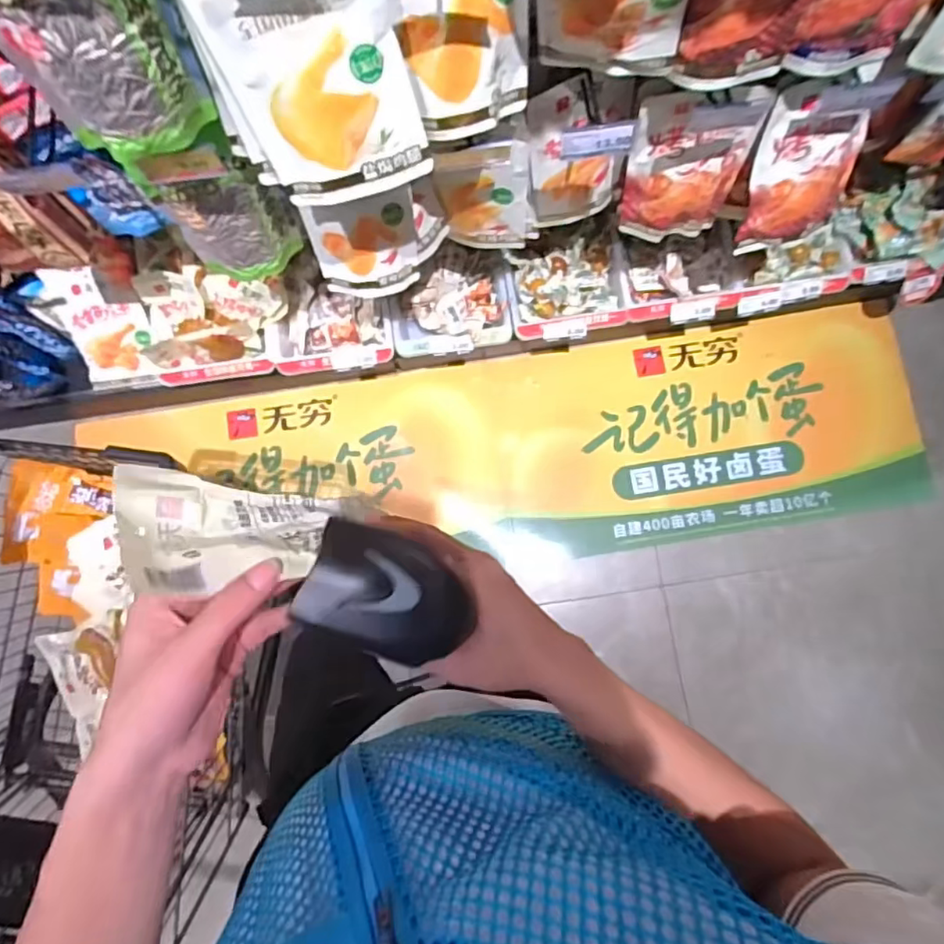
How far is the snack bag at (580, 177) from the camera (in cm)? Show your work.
Edges: (561, 82), (580, 221)
True size ≈ 20.8 cm
Size in pixels = √((580 − 561)² + (221 − 82)²) = 140 px
Focal length ≈ 590 px
Distance from the camera = focal length × true size / size in pixels = 590 × 20.8 / 140 = 87.7 cm
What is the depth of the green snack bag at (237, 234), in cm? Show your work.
Edges: (159, 211), (296, 211)
True size ≈ 19.6 cm
Size in pixels = 296 − 159 = 137 px
Distance from the camera = focal length × true size / size in pixels = 590 × 19.6 / 137 = 84.4 cm
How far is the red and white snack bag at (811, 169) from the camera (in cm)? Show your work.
Edges: (805, 88), (739, 254)
True size ≈ 25.9 cm
Size in pixels = √((805 − 739)² + (254 − 88)²) = 179 px
Distance from the camera = focal length × true size / size in pixels = 590 × 25.9 / 179 = 85.4 cm
